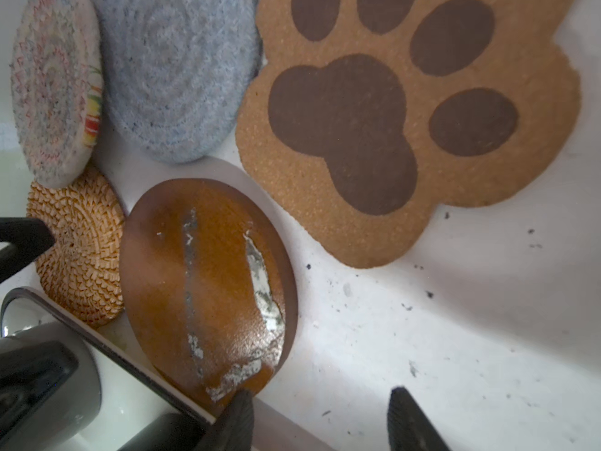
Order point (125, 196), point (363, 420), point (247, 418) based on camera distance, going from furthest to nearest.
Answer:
point (125, 196)
point (363, 420)
point (247, 418)

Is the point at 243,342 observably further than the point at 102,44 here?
No

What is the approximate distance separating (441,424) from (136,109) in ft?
0.648

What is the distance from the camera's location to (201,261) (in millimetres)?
153

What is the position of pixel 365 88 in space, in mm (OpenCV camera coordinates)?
(24, -46, 110)

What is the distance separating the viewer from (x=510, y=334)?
101 millimetres

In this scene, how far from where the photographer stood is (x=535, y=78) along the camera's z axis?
0.085 m

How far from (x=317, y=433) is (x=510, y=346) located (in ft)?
0.318

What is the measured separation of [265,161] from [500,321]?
0.107m

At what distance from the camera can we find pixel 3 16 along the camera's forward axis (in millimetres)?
220

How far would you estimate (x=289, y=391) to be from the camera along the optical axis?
152 millimetres

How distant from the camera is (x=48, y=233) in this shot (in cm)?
15.7

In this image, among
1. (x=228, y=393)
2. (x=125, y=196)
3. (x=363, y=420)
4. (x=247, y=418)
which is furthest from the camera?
(x=125, y=196)

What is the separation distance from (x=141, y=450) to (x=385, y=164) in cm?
18.3

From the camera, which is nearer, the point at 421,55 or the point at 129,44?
the point at 421,55

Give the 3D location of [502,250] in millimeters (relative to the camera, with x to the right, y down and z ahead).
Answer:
(69, 8, 99)

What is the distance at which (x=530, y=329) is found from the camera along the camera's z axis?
9.8 centimetres

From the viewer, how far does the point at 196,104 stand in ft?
0.480

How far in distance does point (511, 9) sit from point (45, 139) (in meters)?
0.243

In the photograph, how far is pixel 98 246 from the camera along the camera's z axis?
0.653ft

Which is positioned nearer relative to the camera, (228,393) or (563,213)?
(563,213)

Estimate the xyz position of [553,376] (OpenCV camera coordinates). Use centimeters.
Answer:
(8.6, 4.7, 9.7)

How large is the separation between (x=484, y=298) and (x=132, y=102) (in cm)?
18.5
